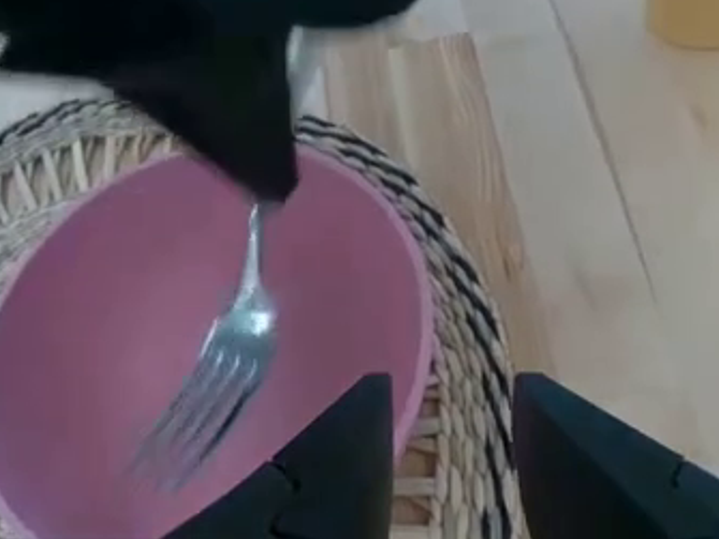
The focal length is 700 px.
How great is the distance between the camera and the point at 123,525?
0.811 feet

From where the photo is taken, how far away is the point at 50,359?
25.2cm

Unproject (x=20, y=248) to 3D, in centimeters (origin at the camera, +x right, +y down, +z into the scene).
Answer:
(-16.6, -1.0, 34.8)

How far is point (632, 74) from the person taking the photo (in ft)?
1.061

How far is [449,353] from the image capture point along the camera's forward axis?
0.275 meters

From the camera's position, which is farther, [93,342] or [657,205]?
[657,205]

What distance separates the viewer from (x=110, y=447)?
26.2cm

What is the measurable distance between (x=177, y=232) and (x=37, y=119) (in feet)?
0.569

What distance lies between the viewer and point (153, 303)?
0.276 m

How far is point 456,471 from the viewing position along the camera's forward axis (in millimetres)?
252

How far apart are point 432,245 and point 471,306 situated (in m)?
0.033

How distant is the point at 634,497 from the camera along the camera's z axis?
0.064 metres

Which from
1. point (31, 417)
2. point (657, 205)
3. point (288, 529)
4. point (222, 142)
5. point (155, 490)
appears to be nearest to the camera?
point (288, 529)

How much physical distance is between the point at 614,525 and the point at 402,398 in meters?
0.138

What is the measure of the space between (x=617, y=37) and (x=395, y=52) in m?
0.110

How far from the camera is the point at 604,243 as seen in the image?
0.284 metres

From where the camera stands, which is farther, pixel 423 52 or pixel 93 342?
pixel 423 52

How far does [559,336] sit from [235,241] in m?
0.132

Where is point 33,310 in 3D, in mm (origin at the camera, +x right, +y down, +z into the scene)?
(-114, 14, 247)

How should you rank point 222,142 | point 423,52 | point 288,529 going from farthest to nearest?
1. point 423,52
2. point 222,142
3. point 288,529

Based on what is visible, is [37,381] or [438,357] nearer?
[37,381]

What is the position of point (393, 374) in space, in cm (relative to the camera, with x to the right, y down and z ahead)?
(1.1, 3.4, 22.6)

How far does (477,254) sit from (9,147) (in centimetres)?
25.9
